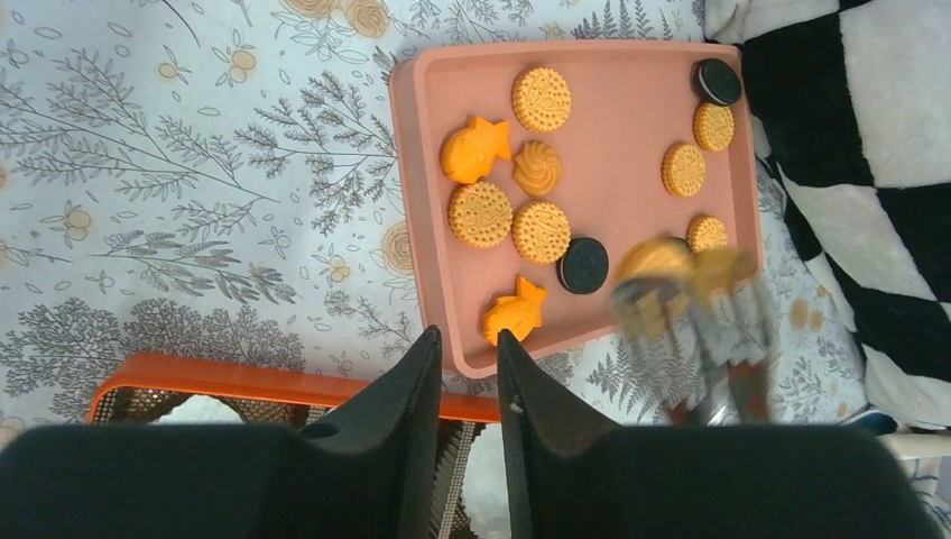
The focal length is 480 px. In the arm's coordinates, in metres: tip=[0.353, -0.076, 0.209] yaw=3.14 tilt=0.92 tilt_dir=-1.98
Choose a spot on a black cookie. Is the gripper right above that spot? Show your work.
Black cookie: at (582, 264)
Where the gripper would land: (338, 288)
Error right in the image ≈ 0.184 m
Error up in the image ≈ 0.015 m
Image right, in the arm's axes = (cos(yaw), sin(yaw)) = (cos(3.14), sin(3.14)) = (-1.000, 0.002)
Image up, in the arm's axes = (-sin(yaw), cos(yaw)) = (-0.002, -1.000)
Move = error right * image right + error up * image up = 0.184 * (-1.000, 0.002) + 0.015 * (-0.002, -1.000) = (-0.184, -0.015) m
Target = tip + move = (0.353, -0.076) + (-0.184, -0.015) = (0.169, -0.091) m
Length of the move = sqrt((-0.184)^2 + (-0.015)^2) = 0.185 m
Lined up (within 0.02 m)? 0.185 >= 0.02, so no
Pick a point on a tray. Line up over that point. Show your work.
Tray: at (635, 100)
Where the gripper would land: (338, 288)
Error right in the image ≈ 0.247 m
Error up in the image ≈ 0.155 m
Image right, in the arm's axes = (cos(yaw), sin(yaw)) = (cos(3.14), sin(3.14)) = (-1.000, 0.002)
Image up, in the arm's axes = (-sin(yaw), cos(yaw)) = (-0.002, -1.000)
Move = error right * image right + error up * image up = 0.247 * (-1.000, 0.002) + 0.155 * (-0.002, -1.000) = (-0.247, -0.155) m
Target = tip + move = (0.353, -0.076) + (-0.247, -0.155) = (0.106, -0.231) m
Length of the move = sqrt((-0.247)^2 + (-0.155)^2) = 0.292 m
Lined up before the move (within 0.02 m)? 0.292 >= 0.02, so no
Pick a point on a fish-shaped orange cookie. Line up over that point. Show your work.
Fish-shaped orange cookie: at (477, 143)
Where the gripper would land: (338, 288)
Error right in the image ≈ 0.088 m
Error up in the image ≈ 0.100 m
Image right, in the arm's axes = (cos(yaw), sin(yaw)) = (cos(3.14), sin(3.14)) = (-1.000, 0.002)
Image up, in the arm's axes = (-sin(yaw), cos(yaw)) = (-0.002, -1.000)
Move = error right * image right + error up * image up = 0.088 * (-1.000, 0.002) + 0.100 * (-0.002, -1.000) = (-0.088, -0.100) m
Target = tip + move = (0.353, -0.076) + (-0.088, -0.100) = (0.265, -0.176) m
Length of the move = sqrt((-0.088)^2 + (-0.100)^2) = 0.133 m
Lined up before the move (within 0.02 m)? 0.133 >= 0.02, so no
